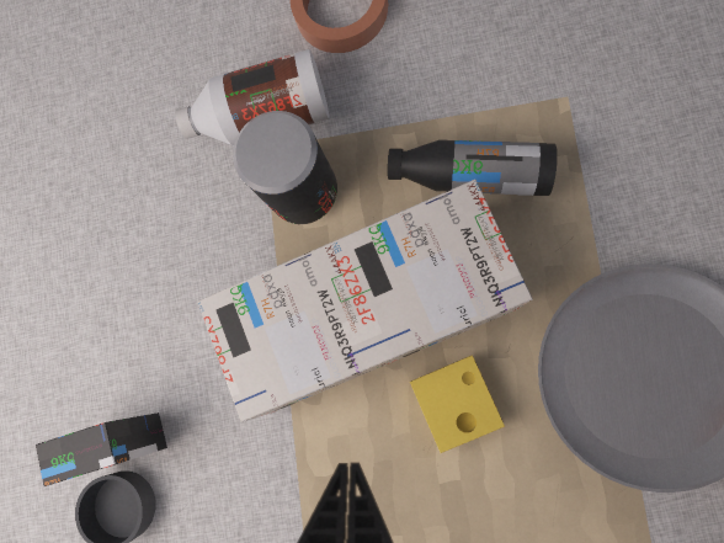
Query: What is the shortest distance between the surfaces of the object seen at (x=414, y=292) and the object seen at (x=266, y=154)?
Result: 52 mm
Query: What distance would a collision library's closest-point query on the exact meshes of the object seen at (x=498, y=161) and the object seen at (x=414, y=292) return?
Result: 11 mm
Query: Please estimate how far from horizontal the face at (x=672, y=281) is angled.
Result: 25°
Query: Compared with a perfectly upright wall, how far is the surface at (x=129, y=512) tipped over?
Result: 90°
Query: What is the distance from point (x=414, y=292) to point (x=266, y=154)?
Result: 171 mm
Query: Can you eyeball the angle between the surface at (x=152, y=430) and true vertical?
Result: 0°
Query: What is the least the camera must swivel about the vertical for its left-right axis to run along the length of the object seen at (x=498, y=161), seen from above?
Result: 5°
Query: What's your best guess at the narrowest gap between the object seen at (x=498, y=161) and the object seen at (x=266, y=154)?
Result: 54 mm
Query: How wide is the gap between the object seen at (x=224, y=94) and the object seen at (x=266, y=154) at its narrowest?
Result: 20 mm
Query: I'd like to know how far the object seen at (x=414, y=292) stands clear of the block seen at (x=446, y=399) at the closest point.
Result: 23 mm
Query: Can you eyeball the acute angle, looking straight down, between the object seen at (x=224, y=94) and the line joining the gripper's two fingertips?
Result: 12°
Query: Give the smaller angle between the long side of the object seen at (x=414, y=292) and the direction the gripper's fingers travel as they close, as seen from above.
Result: 21°
